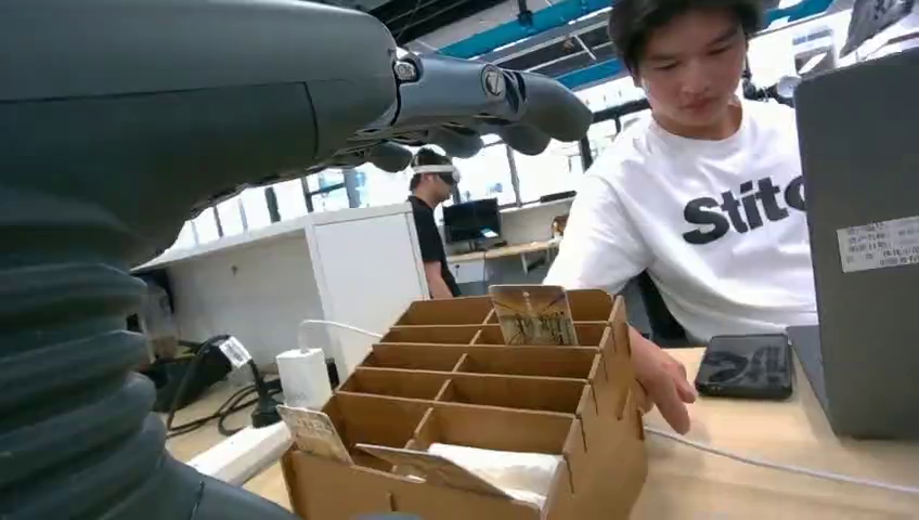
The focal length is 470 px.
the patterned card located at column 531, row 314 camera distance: 303mm
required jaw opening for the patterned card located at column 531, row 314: 51mm
